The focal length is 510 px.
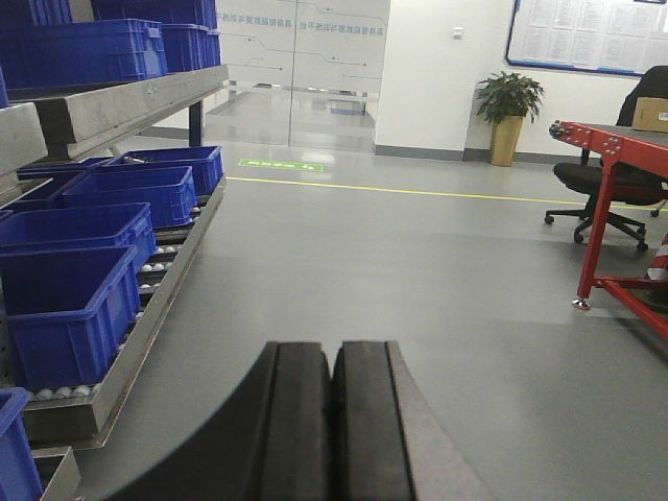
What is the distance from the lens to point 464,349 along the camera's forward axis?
1943mm

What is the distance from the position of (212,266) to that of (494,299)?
1329 millimetres

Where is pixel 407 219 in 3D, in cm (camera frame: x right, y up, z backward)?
(53.6, 5.1, -340.0)

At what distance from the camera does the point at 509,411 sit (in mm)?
1622

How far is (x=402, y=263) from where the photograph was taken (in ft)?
8.792

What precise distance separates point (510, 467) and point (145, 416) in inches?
40.38

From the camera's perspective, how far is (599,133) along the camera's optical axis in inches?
91.39

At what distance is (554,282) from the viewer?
8.560 feet

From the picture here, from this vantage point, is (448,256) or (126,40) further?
(448,256)

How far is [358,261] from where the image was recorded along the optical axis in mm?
2649

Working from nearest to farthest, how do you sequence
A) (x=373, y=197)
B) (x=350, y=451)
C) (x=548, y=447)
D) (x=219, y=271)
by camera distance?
(x=350, y=451) < (x=548, y=447) < (x=219, y=271) < (x=373, y=197)

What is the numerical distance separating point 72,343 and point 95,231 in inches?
29.54

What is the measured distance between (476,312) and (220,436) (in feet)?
7.456

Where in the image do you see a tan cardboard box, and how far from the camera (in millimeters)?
(648, 112), 2446 millimeters

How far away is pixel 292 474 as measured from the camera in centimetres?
7.6

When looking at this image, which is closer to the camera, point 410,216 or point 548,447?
point 548,447

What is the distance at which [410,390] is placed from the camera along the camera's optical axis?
0.096 m

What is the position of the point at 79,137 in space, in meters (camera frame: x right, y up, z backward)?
(-0.408, 0.149, -0.845)
